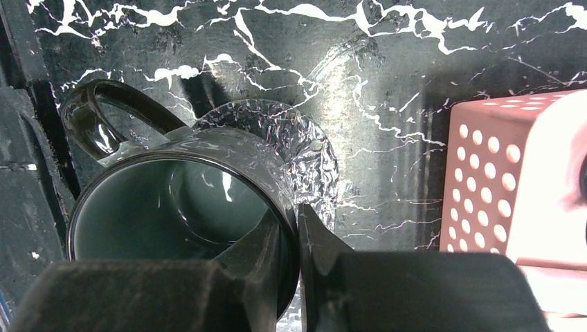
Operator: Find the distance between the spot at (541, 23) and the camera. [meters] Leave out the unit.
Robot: 0.189
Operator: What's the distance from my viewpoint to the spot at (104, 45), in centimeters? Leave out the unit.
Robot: 18.7
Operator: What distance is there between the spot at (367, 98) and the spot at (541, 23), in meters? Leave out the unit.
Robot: 0.117
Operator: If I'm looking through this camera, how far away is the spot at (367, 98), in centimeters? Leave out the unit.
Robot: 20.2
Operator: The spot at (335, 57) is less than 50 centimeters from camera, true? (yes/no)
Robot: Yes.
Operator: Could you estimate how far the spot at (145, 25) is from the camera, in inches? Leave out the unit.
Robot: 7.3
